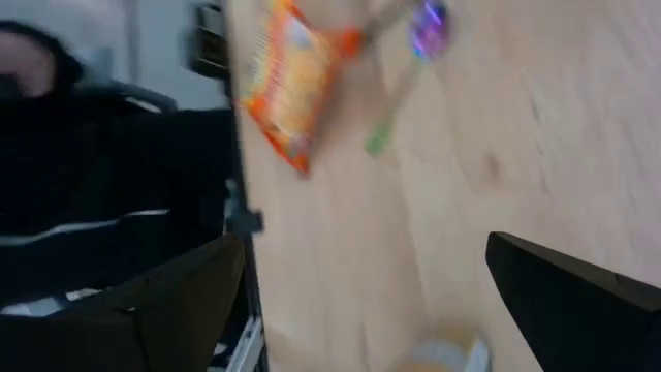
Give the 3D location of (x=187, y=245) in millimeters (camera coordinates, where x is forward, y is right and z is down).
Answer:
(511, -223, 89)

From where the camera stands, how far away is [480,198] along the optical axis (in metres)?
0.256

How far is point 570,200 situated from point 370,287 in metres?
0.170

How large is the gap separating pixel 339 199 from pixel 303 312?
0.121m

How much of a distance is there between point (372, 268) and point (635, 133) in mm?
210

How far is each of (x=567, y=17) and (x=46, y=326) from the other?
1.020 feet

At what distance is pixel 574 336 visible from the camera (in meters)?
0.072

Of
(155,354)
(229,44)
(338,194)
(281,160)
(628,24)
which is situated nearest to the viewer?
(155,354)

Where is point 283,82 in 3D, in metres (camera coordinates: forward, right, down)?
(0.298, -0.044, -0.094)

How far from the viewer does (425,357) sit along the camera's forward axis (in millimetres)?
213

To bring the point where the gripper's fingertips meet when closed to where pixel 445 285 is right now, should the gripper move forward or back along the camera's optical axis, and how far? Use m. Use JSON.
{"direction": "forward", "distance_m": 0.157}

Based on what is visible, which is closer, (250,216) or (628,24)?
(628,24)

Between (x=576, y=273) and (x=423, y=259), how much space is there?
209 millimetres

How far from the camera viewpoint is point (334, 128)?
0.332 metres

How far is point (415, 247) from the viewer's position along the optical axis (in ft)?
0.921

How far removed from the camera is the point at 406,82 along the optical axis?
295 millimetres

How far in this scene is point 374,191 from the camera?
30.4 cm

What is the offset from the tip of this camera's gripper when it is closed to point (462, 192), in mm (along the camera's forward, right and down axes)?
(155, 92, -14)

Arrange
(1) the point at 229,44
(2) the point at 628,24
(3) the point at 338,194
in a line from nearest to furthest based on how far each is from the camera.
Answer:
(2) the point at 628,24, (3) the point at 338,194, (1) the point at 229,44

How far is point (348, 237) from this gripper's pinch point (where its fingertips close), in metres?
0.209

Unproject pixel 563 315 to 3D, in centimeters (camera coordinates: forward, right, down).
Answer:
(7.5, 5.3, 2.9)

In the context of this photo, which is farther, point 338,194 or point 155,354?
point 338,194

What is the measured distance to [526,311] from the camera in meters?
0.088

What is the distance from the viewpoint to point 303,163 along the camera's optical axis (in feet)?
1.118

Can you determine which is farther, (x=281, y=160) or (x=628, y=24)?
(x=281, y=160)

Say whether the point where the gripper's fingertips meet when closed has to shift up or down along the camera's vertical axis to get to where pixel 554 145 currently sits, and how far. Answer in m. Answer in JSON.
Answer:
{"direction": "up", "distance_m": 0.048}

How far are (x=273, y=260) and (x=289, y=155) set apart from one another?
0.117 meters
